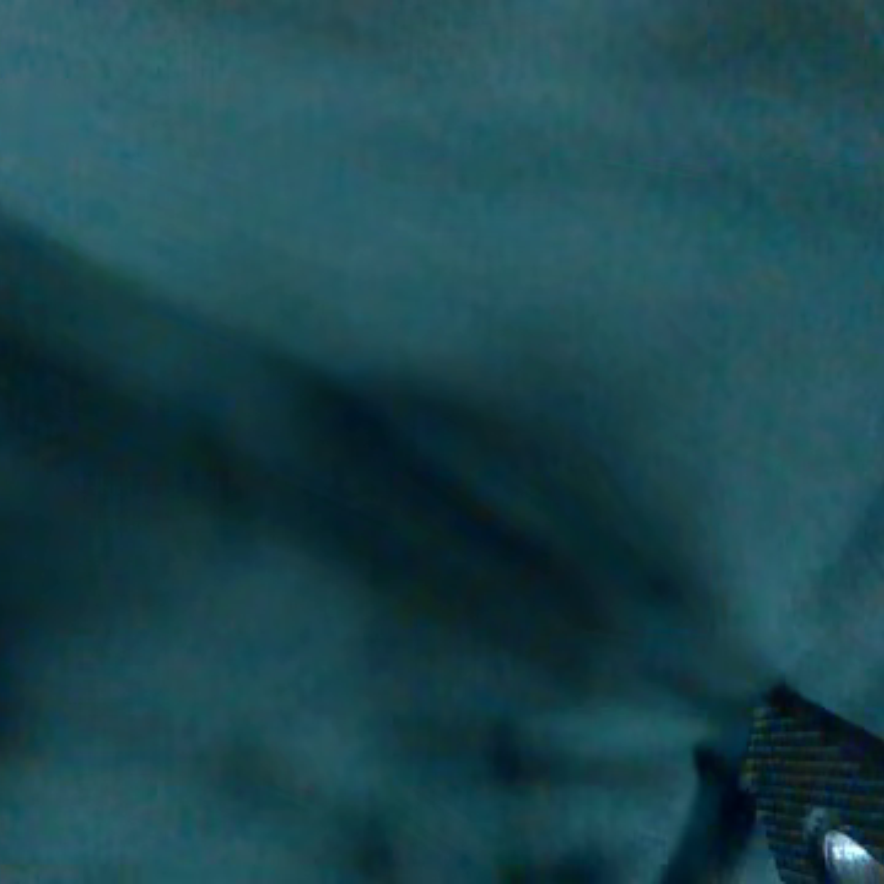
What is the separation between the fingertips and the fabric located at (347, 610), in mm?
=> Around 19 millimeters.
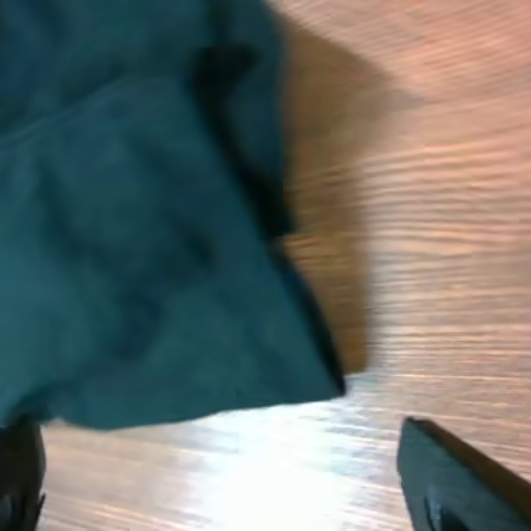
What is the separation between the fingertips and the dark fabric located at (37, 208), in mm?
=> Around 134 millimeters.
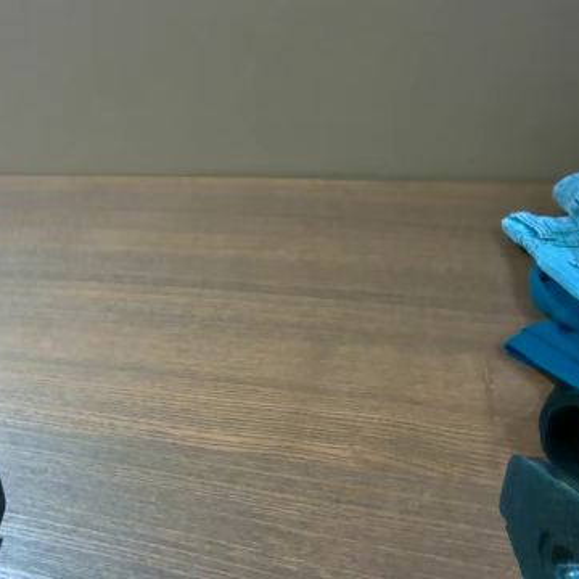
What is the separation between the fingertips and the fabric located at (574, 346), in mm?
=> Around 289 millimeters.
